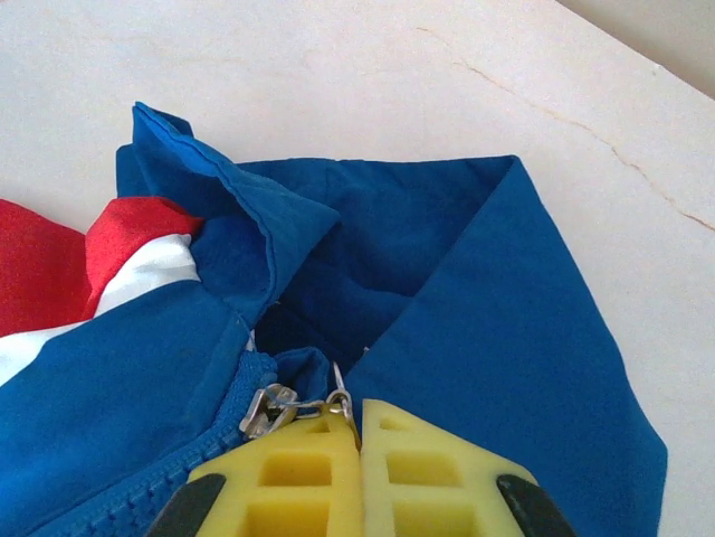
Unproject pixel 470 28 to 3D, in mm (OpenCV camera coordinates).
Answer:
(67, -140, 254)

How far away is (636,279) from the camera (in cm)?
21.0

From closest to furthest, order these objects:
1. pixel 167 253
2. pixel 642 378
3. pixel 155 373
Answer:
1. pixel 155 373
2. pixel 167 253
3. pixel 642 378

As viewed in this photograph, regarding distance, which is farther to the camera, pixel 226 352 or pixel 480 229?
pixel 480 229

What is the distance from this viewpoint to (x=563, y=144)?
0.231 metres

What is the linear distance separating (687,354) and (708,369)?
0.035 ft

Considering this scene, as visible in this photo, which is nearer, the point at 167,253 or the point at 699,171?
the point at 167,253

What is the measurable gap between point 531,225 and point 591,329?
0.178 ft

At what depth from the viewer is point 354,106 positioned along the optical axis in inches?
9.52

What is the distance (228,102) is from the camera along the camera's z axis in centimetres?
24.6

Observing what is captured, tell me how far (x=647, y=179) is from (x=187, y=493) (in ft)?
0.825

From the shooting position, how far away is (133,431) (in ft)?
0.295

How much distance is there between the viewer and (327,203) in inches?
8.52

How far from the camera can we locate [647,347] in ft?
0.661

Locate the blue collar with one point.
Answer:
(447, 257)

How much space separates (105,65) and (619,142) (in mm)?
293

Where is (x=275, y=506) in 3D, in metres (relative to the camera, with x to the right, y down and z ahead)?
(-0.011, 0.032, 0.059)

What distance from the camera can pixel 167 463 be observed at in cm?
8.4
